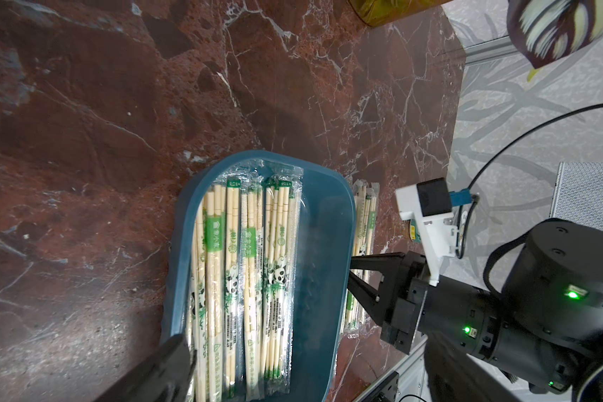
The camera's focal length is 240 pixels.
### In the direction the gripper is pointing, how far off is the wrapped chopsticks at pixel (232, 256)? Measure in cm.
10.6 cm

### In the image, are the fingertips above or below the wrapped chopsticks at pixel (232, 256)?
below

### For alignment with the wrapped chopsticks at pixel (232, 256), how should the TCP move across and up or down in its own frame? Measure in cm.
left: 6.4 cm and down: 3.9 cm

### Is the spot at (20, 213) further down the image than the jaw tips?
no

